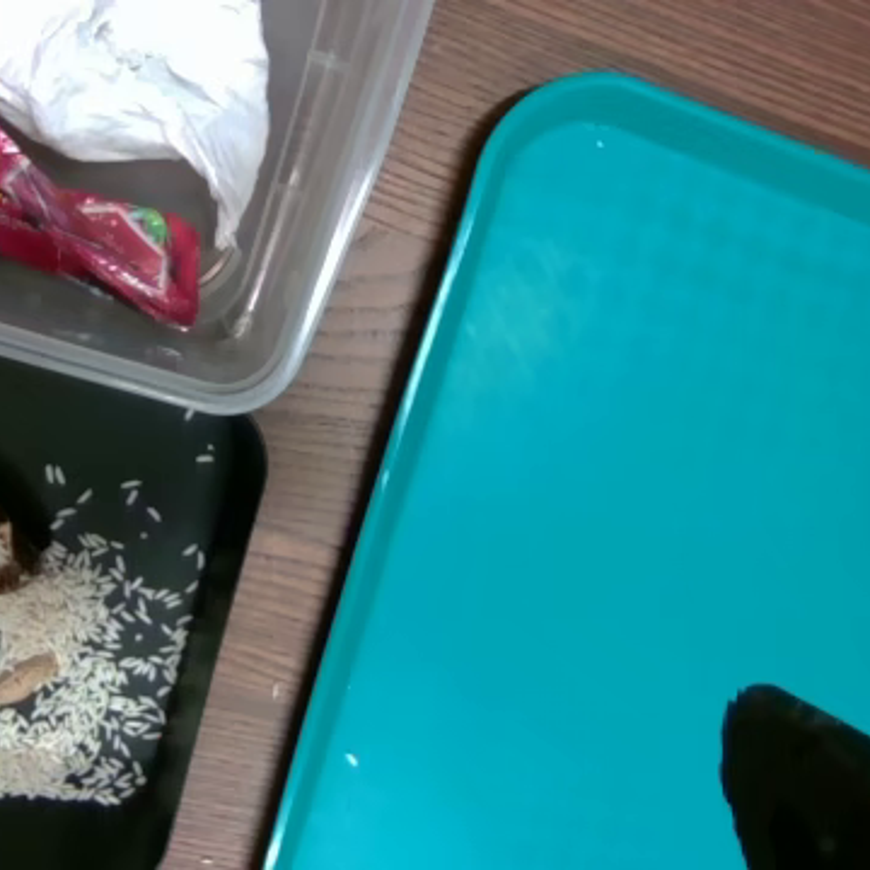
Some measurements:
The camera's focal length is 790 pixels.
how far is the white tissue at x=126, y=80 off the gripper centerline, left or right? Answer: 69 mm left
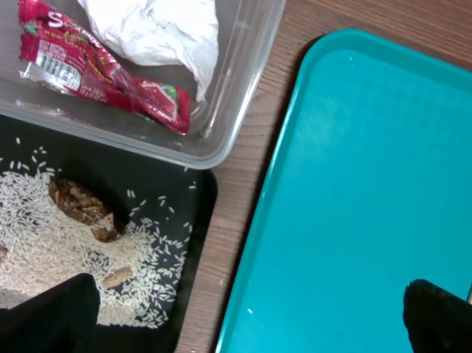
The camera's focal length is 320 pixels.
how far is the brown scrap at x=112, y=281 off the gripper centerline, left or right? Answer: 129 mm left
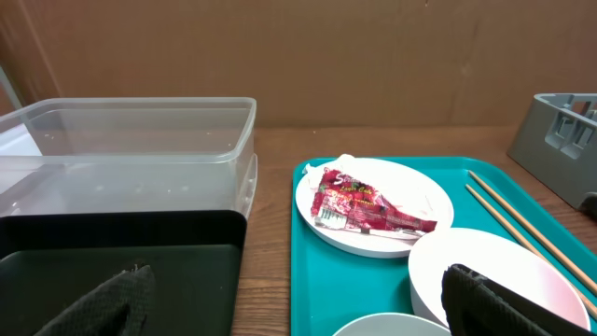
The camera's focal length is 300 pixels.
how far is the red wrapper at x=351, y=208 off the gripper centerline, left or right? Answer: 58 mm right
